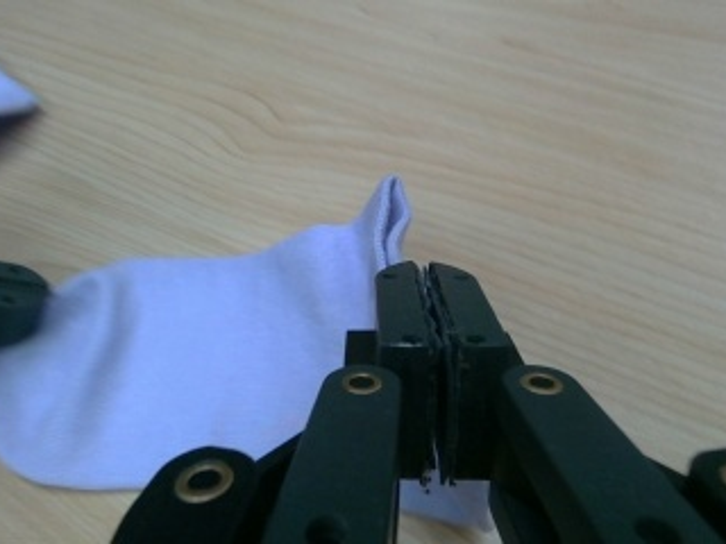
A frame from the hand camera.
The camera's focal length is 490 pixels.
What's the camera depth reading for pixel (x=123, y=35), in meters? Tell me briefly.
Approximately 0.304 m.

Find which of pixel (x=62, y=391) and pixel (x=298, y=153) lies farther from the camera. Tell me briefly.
Pixel (x=298, y=153) is the farther one.

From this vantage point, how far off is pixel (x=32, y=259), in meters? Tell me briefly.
Approximately 0.201 m.

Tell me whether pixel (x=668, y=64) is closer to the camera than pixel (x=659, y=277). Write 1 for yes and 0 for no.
0

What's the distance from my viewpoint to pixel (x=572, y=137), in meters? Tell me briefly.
Estimated at 0.212 m.

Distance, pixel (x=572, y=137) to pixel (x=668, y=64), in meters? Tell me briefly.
~0.076 m

